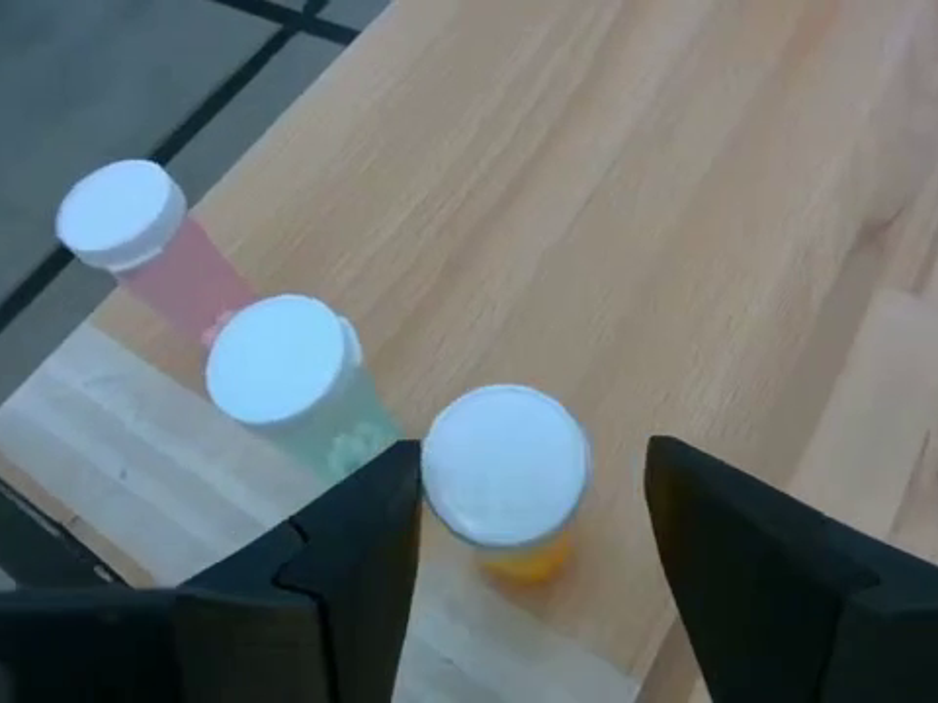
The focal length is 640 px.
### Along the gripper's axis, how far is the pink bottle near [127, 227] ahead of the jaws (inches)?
It's 1.6 inches.

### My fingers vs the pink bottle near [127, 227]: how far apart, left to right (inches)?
3.4 inches left, approximately.

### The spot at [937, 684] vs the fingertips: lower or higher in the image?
In the image, the spot at [937, 684] appears lower than the fingertips.

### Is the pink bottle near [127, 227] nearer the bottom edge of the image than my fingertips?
No.

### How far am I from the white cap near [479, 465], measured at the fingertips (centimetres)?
Close to 1.7 centimetres.

